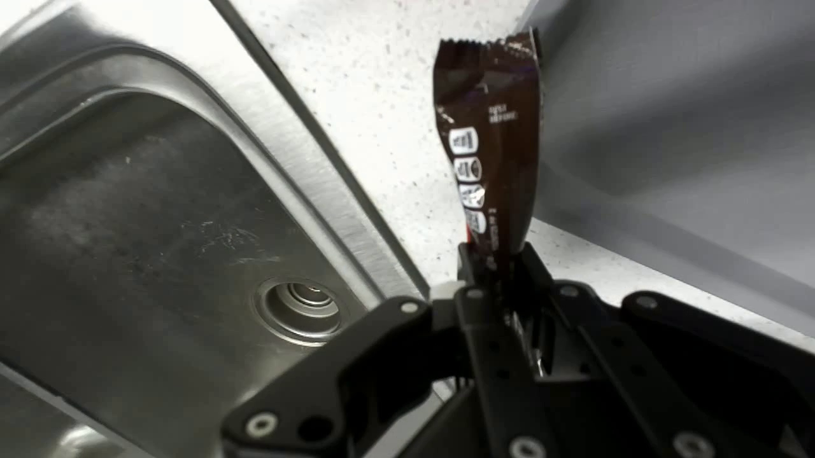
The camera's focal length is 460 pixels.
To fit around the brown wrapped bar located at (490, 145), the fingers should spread 2.6 centimeters.
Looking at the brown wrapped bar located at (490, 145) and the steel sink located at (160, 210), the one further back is the steel sink.
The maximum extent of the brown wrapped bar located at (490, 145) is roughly 6.4 centimeters.
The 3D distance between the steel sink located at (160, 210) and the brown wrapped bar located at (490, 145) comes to 39.4 centimeters.
